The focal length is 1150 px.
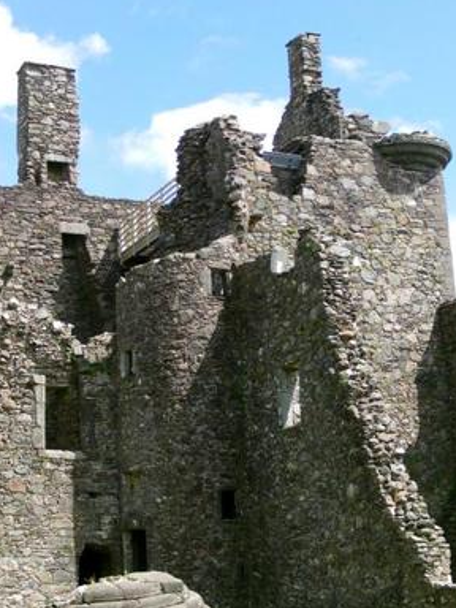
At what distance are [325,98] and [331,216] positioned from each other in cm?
471

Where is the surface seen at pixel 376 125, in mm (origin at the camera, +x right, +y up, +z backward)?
(3792, 4569, -29724)

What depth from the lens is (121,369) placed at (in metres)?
25.1

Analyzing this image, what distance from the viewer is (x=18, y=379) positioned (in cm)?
2417

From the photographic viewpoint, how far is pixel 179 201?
27.0 m

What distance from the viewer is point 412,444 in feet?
88.4

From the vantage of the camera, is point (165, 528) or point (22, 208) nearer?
point (165, 528)

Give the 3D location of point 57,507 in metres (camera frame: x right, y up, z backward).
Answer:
(-3.58, -4.28, -24.01)

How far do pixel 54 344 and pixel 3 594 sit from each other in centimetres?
556

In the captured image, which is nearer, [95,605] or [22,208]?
[95,605]

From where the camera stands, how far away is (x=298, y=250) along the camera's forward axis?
887 inches

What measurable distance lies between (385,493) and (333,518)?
173 cm

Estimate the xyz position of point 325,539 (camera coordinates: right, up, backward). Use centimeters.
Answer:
(177, -427, -2093)

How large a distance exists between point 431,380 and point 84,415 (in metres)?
8.49

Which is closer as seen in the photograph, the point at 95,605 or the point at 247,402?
the point at 95,605

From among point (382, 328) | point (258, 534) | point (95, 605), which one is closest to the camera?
point (95, 605)

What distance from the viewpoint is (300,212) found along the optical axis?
27192 mm

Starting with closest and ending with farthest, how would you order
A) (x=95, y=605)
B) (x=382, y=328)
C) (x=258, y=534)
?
(x=95, y=605), (x=258, y=534), (x=382, y=328)

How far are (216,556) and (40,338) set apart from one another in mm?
6145

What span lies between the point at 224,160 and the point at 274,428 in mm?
6883

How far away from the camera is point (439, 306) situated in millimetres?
28773

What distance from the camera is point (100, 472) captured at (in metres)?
24.7

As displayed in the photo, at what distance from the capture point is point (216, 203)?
87.0ft
